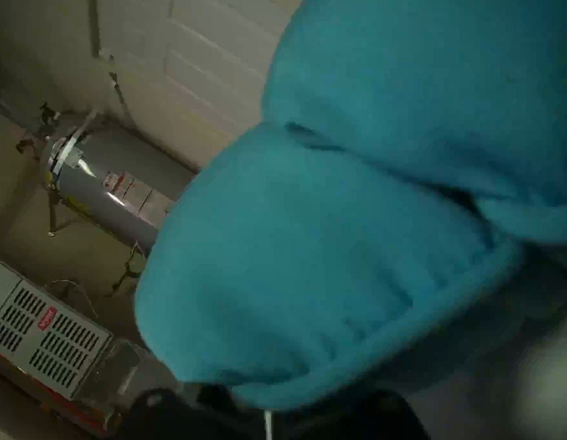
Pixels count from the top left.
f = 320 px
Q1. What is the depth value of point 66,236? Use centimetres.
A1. 203.0

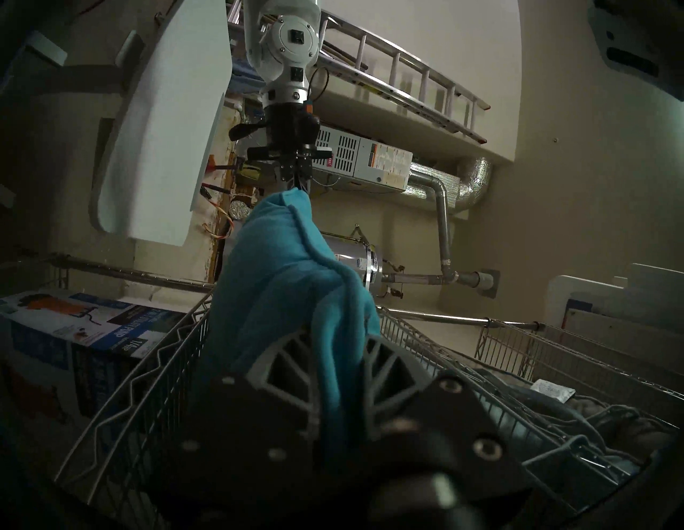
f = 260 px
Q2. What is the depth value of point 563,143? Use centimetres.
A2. 189.3

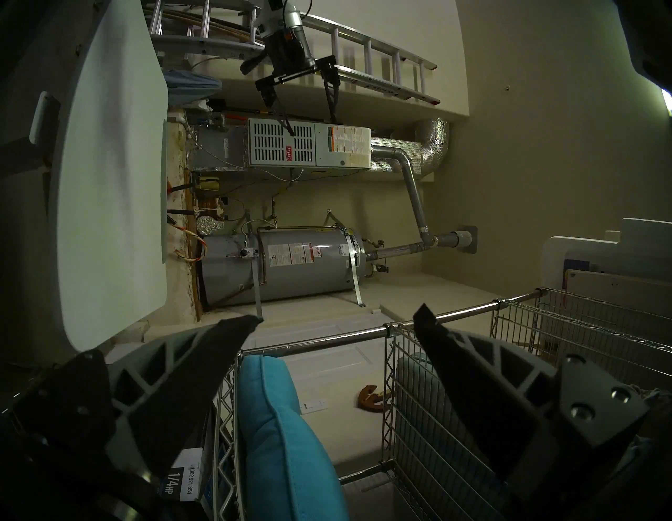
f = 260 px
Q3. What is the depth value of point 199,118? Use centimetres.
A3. 178.5

